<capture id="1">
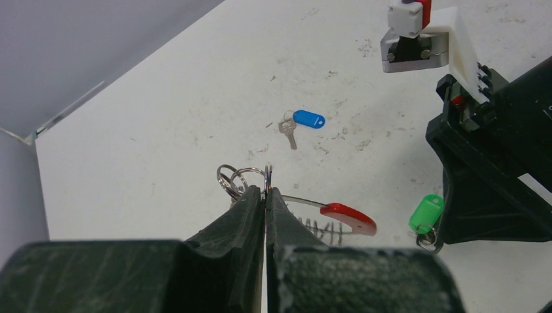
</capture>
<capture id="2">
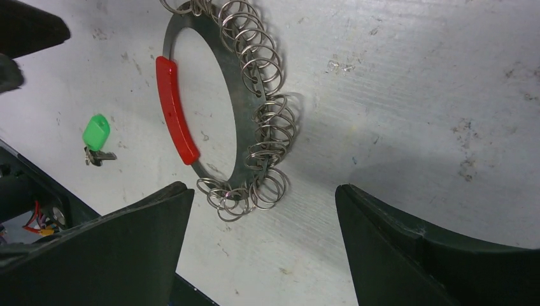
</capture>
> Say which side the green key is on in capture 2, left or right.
Left.
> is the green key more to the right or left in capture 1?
Right.
